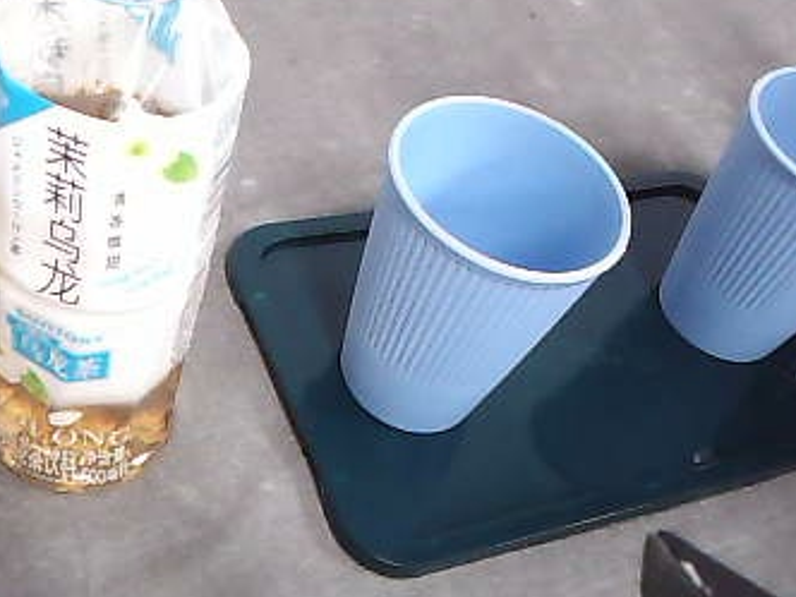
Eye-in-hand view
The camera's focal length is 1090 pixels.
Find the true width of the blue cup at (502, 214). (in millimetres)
73 millimetres
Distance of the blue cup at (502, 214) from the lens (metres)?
0.399 metres
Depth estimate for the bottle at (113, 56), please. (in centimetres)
24.1 centimetres
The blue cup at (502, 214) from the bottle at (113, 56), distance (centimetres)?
19.5 centimetres
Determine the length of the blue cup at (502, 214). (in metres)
0.119 metres
